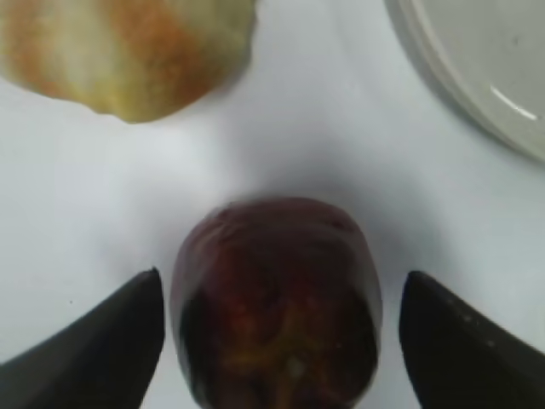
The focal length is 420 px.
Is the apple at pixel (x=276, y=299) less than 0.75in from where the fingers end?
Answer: No
